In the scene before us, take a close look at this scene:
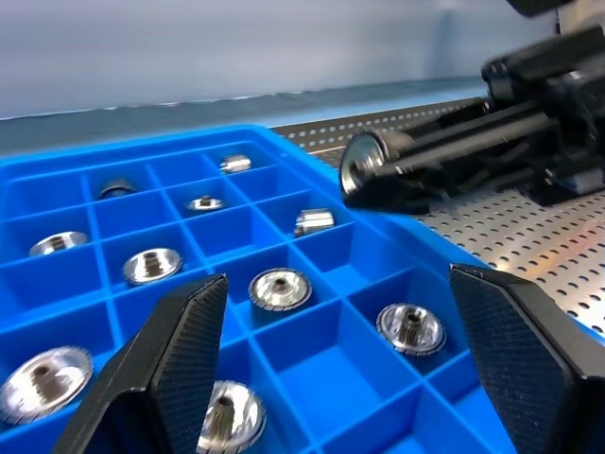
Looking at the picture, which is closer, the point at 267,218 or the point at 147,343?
the point at 147,343

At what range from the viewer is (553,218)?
39.2cm

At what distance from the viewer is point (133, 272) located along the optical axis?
20.6 centimetres

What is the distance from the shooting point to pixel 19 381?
5.95 inches

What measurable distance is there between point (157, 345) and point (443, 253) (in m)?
0.158

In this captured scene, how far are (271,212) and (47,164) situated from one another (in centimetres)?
16.4

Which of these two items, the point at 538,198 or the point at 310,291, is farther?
the point at 310,291

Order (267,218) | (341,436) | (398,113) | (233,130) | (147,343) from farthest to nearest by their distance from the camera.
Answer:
1. (398,113)
2. (233,130)
3. (267,218)
4. (341,436)
5. (147,343)

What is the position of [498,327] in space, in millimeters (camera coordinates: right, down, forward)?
(41, 21, 79)

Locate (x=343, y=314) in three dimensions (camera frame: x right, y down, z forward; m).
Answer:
(0.021, 0.043, 0.193)

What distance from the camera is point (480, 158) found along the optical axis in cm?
13.3

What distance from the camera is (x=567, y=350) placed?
6.2 cm

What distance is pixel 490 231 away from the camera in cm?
36.0

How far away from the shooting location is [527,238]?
35.7 cm

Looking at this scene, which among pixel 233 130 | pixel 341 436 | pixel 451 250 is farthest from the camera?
pixel 233 130

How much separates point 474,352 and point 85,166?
28.8 cm

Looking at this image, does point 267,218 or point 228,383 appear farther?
point 267,218

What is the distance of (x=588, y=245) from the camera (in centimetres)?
35.5

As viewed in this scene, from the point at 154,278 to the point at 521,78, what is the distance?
19.3cm

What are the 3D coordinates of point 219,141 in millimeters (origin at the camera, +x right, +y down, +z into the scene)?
(-75, -81, 335)

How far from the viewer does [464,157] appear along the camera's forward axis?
0.430ft

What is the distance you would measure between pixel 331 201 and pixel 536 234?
23.6 cm

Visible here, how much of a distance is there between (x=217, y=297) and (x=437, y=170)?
0.289 feet
